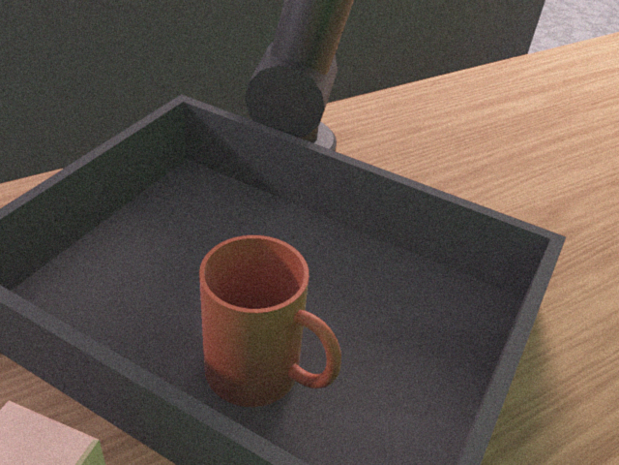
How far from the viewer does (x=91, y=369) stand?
15.70 inches

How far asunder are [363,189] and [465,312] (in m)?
0.145

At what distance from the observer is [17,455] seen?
308mm

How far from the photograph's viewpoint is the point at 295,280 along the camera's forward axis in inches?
17.33

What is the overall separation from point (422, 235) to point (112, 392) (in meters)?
0.310

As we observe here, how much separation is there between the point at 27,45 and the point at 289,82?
427 millimetres

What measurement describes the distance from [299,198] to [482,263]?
0.624 ft

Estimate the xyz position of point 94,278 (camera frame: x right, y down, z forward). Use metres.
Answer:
(-0.189, 0.040, 0.535)

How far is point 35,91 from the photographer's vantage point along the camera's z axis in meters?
0.844

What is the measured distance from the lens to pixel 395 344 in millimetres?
507

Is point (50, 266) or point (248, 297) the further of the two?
point (50, 266)

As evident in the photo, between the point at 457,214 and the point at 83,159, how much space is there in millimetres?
336

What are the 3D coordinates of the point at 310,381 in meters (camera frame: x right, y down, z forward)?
(0.001, 0.105, 0.436)

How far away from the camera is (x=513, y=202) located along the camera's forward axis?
672 mm

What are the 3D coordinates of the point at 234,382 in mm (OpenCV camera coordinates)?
(-53, 106, 434)

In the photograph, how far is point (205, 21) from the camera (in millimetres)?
919

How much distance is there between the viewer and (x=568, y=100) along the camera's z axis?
86.2 centimetres

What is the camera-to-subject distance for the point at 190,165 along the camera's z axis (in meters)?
0.673

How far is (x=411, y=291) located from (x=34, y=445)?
1.118ft

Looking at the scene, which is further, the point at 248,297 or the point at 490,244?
the point at 490,244
